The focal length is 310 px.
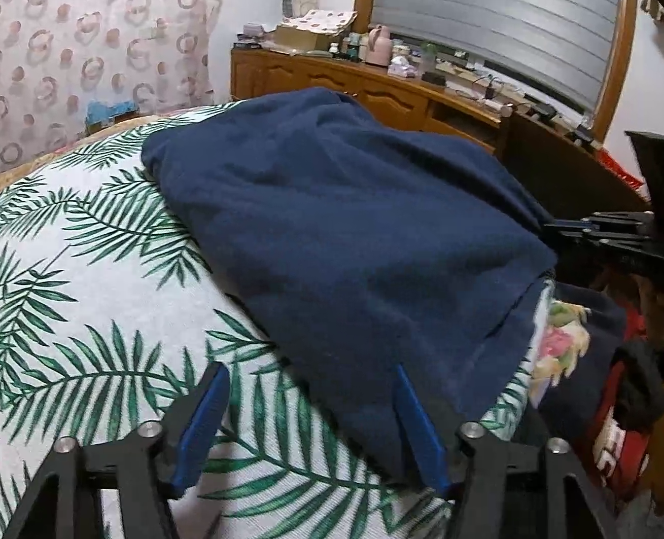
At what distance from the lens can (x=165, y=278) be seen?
6.26 inches

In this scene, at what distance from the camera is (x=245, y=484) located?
0.094 metres

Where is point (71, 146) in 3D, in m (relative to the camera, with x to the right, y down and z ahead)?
(-1.022, -0.523, 0.848)

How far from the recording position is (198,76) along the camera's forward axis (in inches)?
61.78

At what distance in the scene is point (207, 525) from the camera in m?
0.078

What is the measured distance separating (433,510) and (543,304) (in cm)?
17.5

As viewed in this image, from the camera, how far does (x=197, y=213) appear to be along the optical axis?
168mm

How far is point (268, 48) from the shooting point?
57.88 inches

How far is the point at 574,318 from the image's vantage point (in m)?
0.515

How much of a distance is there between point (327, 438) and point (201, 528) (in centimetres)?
6.5

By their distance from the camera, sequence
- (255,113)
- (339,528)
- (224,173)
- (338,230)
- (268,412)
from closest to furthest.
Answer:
(339,528) → (268,412) → (338,230) → (224,173) → (255,113)

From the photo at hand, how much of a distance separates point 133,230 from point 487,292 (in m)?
0.233

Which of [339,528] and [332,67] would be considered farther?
[332,67]

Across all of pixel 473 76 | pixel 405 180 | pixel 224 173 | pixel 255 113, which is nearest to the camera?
pixel 224 173

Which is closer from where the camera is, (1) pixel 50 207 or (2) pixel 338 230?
(2) pixel 338 230

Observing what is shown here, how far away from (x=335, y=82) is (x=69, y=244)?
1432 mm

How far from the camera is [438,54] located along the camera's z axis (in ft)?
4.100

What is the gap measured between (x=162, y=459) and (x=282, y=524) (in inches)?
2.32

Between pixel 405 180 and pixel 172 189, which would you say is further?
pixel 405 180

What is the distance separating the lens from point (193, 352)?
131 millimetres

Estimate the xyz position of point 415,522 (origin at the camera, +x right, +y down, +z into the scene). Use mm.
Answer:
(36, 101, 92)

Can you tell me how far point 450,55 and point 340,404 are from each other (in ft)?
5.596

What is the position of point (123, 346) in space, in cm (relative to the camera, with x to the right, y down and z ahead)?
(-10.1, 3.6, 12.4)
